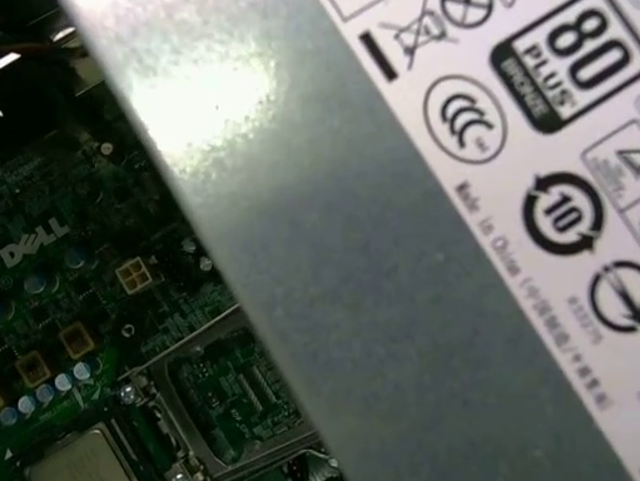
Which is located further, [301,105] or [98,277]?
[98,277]

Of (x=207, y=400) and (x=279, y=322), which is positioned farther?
(x=207, y=400)

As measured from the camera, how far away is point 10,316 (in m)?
0.176

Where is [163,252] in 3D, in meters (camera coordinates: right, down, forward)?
(-0.058, 0.004, 0.180)

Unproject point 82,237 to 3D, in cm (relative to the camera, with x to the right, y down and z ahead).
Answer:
(-8.8, -0.1, 18.0)

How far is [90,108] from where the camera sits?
16.5cm

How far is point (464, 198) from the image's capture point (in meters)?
0.041

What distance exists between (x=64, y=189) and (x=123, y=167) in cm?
2.3

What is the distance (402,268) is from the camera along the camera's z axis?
1.60 inches

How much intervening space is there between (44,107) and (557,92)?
15.3 cm

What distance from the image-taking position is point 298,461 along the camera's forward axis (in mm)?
178

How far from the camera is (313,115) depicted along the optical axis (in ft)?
0.135

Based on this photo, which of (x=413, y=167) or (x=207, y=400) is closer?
(x=413, y=167)

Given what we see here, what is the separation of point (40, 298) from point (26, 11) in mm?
98

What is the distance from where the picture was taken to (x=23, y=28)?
0.140 meters

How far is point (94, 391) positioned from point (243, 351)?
0.181 feet

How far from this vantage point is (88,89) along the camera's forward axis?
0.513 ft

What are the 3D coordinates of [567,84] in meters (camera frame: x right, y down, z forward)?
(0.021, -0.013, 0.042)

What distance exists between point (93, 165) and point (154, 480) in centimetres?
11.6

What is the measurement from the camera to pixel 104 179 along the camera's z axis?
0.181 meters

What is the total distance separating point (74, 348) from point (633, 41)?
180 millimetres
